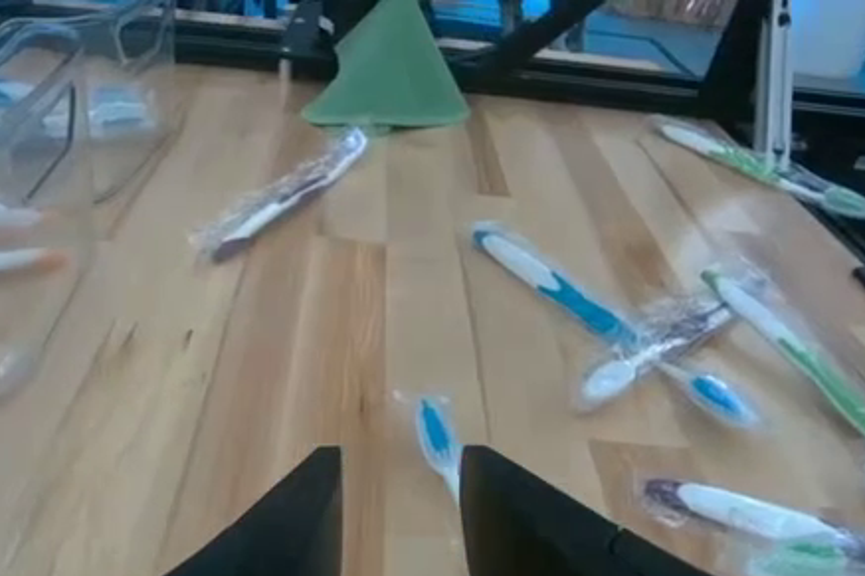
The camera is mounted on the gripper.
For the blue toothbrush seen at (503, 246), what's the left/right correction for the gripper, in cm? 7.8 centimeters to the right
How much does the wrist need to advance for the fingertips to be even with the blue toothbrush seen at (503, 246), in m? 0.284 meters
